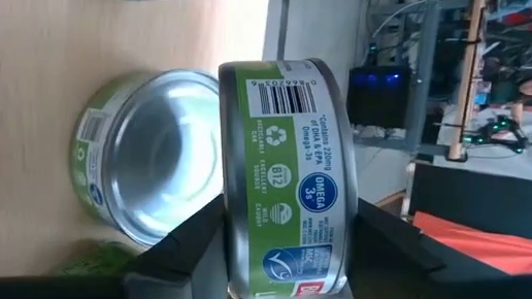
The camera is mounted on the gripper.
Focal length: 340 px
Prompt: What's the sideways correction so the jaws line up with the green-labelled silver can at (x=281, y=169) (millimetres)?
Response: Roughly 4 millimetres left for the green-labelled silver can at (x=281, y=169).

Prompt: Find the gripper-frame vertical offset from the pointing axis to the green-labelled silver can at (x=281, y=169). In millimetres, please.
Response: A correction of 21 millimetres up.

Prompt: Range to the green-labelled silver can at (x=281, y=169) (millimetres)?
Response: Close to 85 millimetres.

